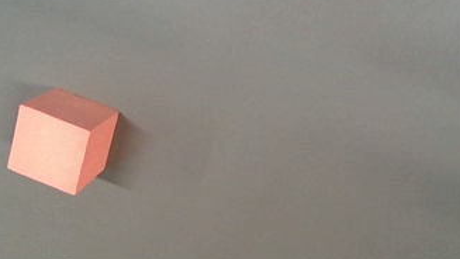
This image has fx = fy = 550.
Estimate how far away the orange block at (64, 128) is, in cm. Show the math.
Real span ~ 8.0 cm
Endpoints: (45, 183), (77, 96)
Span in pixels = sqrt((77 - 45)**2 + (183 - 96)**2) = 93 px
Distance = focal length * real span / span in pixels = 550 * 8.0 / 93 = 47.3 cm
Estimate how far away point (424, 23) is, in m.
0.439
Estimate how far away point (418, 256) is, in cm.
48.8
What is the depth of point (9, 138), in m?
0.510
